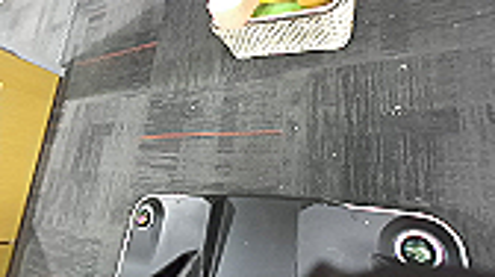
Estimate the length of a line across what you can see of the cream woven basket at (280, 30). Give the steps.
Real size: about 39.5 cm
Endpoints: (220, 36), (352, 23)
Size in pixels = sqrt((352 - 220)^2 + (36 - 23)^2) = 133 px
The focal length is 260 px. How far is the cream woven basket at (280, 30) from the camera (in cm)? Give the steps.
Distance = focal length * real size / size in pixels = 260 * 39.5 / 133 = 77.2 cm
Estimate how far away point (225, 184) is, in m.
0.853
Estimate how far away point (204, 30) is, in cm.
106.8
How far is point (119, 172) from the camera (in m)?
1.096
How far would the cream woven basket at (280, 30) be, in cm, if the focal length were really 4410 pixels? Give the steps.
Distance = focal length * real size / size in pixels = 4410 * 39.5 / 133 = 1309.7 cm
